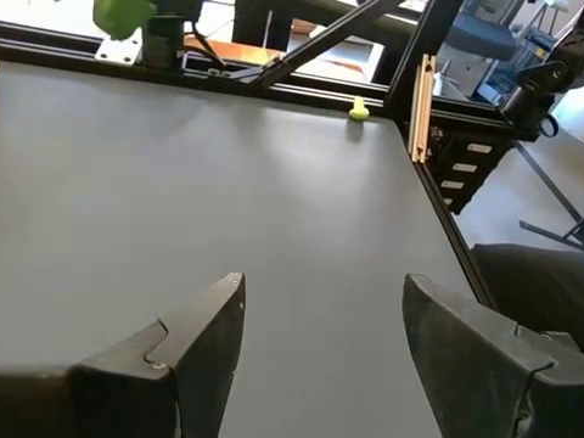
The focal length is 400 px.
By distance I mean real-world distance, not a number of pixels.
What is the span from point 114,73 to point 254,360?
44.9 cm

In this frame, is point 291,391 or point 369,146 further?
point 369,146

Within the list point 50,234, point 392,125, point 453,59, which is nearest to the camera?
point 50,234

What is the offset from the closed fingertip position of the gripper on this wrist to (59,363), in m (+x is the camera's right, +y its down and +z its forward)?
(-0.178, 0.084, 0.171)

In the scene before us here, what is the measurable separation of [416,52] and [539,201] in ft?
6.788

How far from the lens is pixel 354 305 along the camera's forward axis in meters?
0.376

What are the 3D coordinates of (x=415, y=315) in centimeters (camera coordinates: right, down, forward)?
(3.0, 2.4, 9.6)

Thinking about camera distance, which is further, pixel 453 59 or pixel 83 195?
pixel 453 59

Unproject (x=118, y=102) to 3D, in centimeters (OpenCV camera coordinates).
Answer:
(-22.7, -15.2, 51.3)

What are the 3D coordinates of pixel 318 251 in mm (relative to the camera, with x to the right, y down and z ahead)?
(27, 34, 414)

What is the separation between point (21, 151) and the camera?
1.363ft

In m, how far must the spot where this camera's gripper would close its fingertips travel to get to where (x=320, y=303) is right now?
0.267

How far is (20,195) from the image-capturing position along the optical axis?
0.375m

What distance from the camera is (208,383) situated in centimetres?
7.4

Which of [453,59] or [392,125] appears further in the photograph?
[453,59]

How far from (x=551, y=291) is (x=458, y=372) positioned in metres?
0.629

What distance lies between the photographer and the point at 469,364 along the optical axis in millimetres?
73

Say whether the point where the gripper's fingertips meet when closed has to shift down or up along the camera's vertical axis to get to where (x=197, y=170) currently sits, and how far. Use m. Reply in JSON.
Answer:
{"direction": "up", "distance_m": 0.076}

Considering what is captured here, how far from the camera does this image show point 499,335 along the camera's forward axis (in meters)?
0.070

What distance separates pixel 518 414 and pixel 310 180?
43.9 centimetres

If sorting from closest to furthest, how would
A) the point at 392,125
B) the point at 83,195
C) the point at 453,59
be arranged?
the point at 83,195
the point at 392,125
the point at 453,59

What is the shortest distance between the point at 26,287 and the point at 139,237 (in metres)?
0.099

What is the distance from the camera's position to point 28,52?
51.9cm

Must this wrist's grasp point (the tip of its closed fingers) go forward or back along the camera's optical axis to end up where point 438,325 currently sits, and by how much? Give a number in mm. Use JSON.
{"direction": "back", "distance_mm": 25}

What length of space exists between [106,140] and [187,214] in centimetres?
14.8

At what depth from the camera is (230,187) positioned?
45.0 cm

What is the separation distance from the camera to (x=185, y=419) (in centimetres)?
6.3
